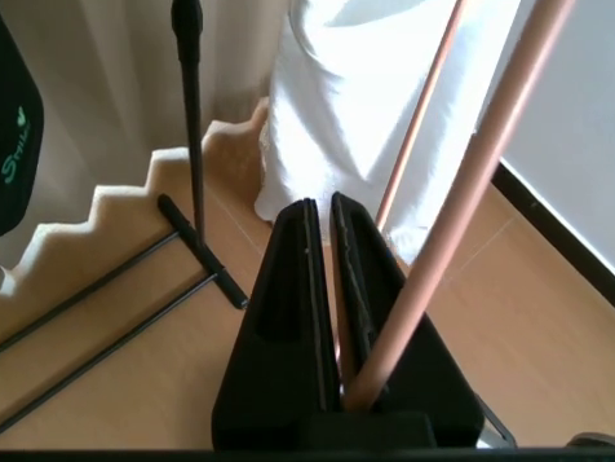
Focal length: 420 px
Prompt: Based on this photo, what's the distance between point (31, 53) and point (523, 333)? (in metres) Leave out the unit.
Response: 1.375

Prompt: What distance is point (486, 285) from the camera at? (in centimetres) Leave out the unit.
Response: 130.1

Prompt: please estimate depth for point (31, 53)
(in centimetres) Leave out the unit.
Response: 67.7

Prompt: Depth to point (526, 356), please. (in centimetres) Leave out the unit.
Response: 122.4

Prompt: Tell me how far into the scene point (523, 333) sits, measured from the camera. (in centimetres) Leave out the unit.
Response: 125.5

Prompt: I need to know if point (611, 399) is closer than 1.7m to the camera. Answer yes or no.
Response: Yes.

